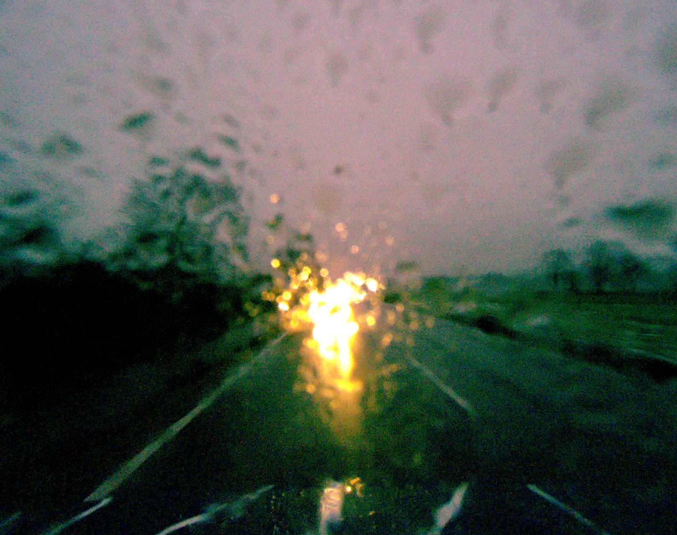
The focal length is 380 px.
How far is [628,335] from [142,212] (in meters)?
29.9

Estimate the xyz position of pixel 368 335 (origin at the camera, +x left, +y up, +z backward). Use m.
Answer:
(-0.99, -2.36, -13.16)

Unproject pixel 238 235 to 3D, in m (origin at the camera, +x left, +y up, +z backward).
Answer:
(6.78, 2.09, -25.59)

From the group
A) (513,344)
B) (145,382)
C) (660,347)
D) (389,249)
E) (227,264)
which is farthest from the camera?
(227,264)

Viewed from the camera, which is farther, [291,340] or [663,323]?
[663,323]

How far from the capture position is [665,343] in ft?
54.3

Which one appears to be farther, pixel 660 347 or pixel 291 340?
pixel 660 347

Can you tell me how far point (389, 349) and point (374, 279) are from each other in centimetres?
770

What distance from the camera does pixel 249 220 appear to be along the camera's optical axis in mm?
25157

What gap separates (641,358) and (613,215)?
14.7 metres

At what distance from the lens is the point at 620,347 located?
51.0 feet

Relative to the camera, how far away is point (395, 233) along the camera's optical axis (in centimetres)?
261

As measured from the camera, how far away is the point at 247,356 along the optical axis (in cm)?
1009

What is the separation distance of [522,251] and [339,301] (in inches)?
1094

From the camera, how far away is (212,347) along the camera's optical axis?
41.2 ft

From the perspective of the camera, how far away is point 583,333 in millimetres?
19924

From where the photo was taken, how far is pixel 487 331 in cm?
1492

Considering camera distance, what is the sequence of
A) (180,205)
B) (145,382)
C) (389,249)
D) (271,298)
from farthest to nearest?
(271,298), (180,205), (145,382), (389,249)

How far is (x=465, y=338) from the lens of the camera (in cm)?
1262

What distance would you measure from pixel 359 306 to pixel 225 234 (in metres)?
12.3

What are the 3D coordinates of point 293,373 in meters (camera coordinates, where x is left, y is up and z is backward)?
(0.93, -2.11, -7.48)

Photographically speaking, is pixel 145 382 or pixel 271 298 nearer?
pixel 145 382

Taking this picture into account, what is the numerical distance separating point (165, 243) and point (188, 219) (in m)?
3.03
